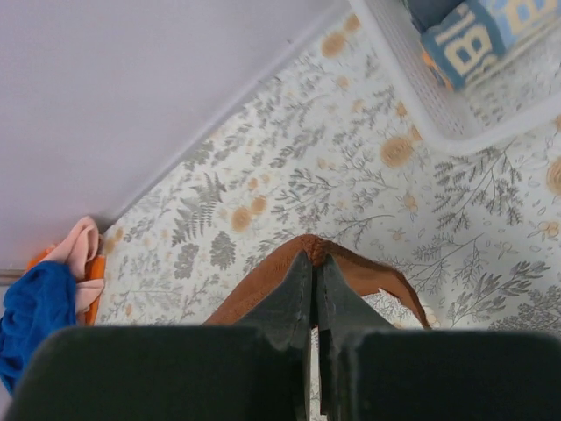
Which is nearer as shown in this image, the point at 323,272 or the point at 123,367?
the point at 123,367

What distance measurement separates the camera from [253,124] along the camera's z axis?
2.031 ft

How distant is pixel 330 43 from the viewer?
1.796 feet

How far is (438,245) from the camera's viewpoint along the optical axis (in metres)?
0.393

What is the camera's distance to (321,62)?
21.68 inches

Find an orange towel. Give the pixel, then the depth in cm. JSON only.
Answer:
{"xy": [96, 276], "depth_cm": 83.0}

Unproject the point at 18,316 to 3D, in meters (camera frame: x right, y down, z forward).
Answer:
(-0.524, 0.214, 0.813)

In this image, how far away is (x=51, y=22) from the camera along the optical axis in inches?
18.90

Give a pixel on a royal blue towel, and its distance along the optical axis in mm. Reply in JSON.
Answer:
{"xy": [34, 320], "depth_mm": 789}

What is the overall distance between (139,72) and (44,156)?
23.2cm

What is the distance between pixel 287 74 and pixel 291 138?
0.109 meters

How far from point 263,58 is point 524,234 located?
0.457 metres

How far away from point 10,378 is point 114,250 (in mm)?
323

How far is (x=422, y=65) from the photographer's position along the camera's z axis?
1.262ft

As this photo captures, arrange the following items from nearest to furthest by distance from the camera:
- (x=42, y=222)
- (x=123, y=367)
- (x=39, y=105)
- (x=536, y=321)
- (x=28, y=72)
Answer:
(x=123, y=367)
(x=536, y=321)
(x=28, y=72)
(x=39, y=105)
(x=42, y=222)

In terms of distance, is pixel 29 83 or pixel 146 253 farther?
pixel 146 253

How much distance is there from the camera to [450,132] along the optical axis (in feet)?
1.113

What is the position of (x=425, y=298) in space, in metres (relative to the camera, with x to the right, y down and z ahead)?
(0.156, 0.094, 0.392)

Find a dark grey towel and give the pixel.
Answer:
(429,11)

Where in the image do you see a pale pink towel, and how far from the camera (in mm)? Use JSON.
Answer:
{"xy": [79, 246], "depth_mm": 814}

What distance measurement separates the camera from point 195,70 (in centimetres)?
59.6
